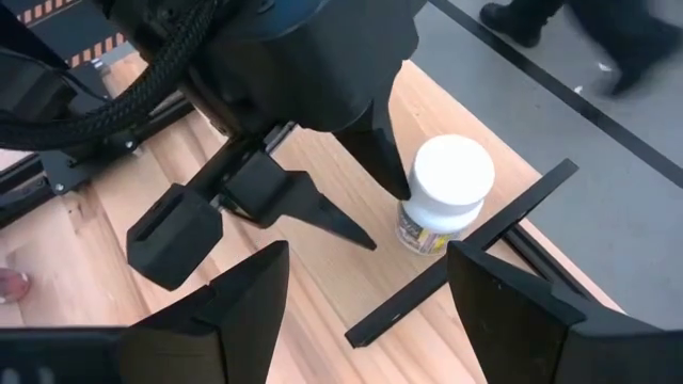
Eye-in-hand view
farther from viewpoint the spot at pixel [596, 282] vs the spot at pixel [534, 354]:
the spot at pixel [596, 282]
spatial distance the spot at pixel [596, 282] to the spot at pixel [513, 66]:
0.95 meters
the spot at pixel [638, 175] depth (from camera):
1.29 meters
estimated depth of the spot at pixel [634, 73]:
1.46 meters
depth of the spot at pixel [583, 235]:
1.22 meters
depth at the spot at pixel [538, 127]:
1.41 meters
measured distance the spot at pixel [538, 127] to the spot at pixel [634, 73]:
0.51 meters
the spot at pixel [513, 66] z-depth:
1.54 meters
